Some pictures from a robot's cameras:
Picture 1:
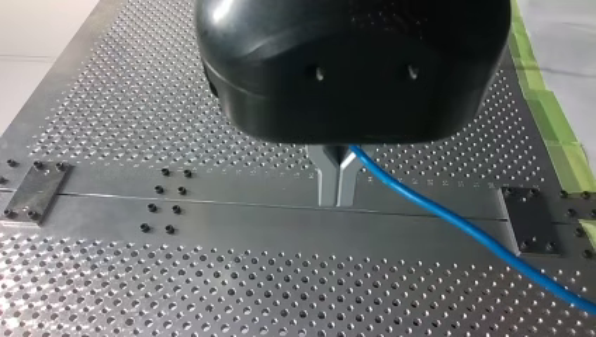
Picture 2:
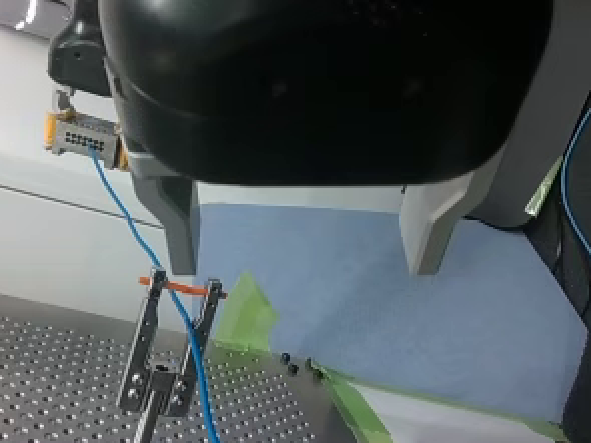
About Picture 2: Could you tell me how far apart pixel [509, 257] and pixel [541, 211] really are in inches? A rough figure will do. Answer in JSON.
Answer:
{"result_in": 5}
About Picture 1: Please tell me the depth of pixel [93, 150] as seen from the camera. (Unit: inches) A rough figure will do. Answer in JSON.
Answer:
{"result_in": 24}
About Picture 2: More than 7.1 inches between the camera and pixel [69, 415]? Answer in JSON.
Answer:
{"result": true}
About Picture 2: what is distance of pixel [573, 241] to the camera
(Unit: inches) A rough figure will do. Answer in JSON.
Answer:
{"result_in": 44}
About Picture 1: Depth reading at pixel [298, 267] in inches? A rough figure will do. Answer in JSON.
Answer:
{"result_in": 19}
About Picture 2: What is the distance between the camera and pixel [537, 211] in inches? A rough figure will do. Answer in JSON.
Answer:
{"result_in": 47}
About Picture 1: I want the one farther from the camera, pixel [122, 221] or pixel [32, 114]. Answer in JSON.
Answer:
{"result": "pixel [32, 114]"}
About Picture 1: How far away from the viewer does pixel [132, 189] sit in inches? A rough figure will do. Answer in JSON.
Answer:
{"result_in": 22}
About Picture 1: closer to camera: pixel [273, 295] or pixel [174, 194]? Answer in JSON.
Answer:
{"result": "pixel [273, 295]"}
